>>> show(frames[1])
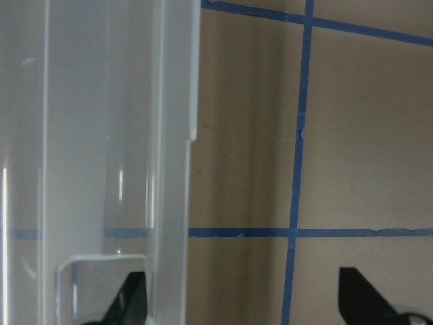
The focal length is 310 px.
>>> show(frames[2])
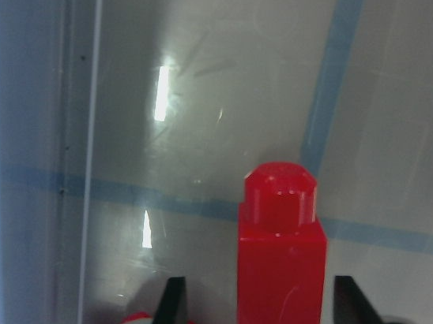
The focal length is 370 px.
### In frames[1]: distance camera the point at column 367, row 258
About 386 mm from the camera.

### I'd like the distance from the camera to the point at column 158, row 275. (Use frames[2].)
Looks like 176 mm.

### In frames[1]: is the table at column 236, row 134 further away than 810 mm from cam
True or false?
False

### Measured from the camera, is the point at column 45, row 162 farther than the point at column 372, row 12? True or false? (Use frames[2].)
True

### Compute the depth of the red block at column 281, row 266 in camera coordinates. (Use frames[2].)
Estimated at 126 mm.

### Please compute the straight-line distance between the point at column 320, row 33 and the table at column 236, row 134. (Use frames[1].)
Straight line: 150 mm.

